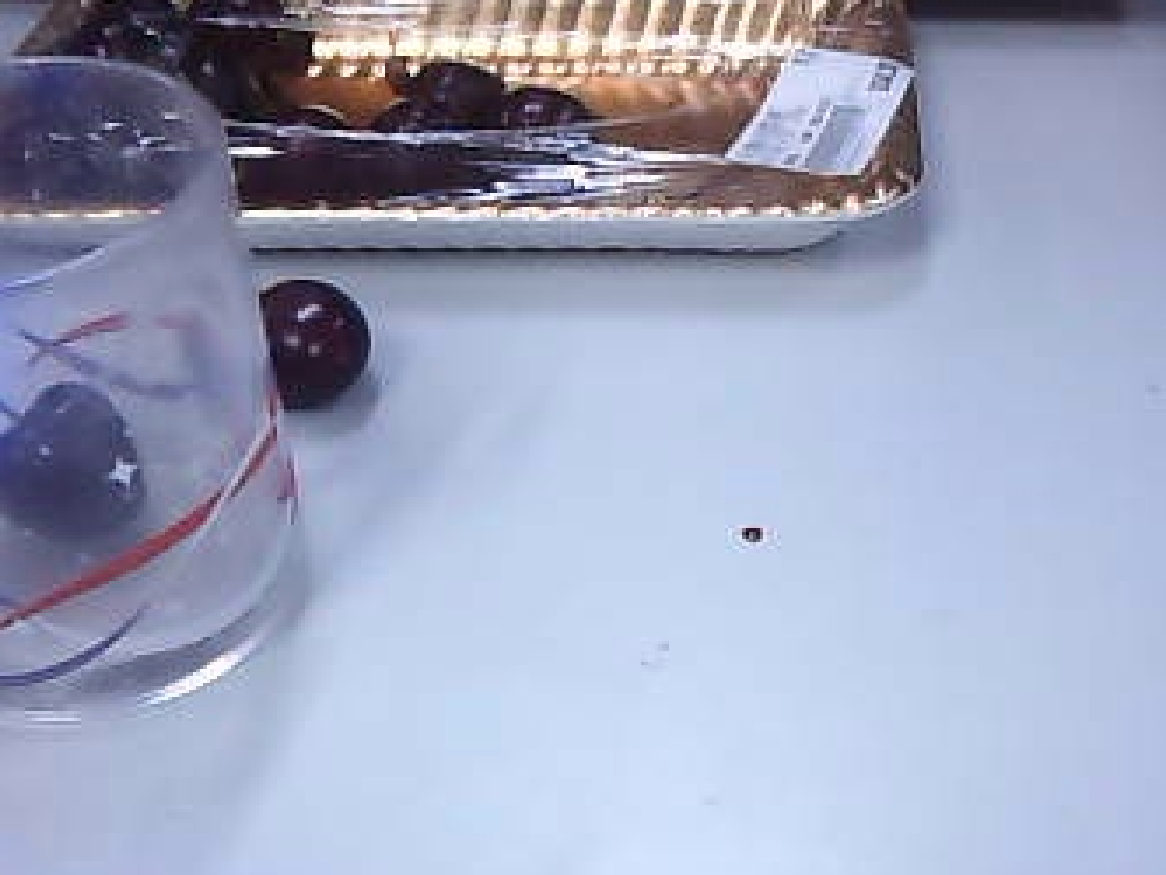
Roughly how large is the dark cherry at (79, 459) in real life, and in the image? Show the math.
Actual size ≈ 2.4 cm
Edge pixels: (11, 524), (121, 421)
Apparent size = sqrt((121 - 11)^2 + (524 - 421)^2) = 151 px
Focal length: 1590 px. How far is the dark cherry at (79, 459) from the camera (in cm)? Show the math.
Distance from the camera = focal length * actual size / apparent size = 1590 * 2.4 / 151 = 25.3 cm
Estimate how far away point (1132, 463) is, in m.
0.320
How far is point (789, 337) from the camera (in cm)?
36.0
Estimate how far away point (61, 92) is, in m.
0.275
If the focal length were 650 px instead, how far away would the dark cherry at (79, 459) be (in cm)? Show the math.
Distance from the camera = focal length * actual size / apparent size = 650 * 2.4 / 151 = 10.3 cm
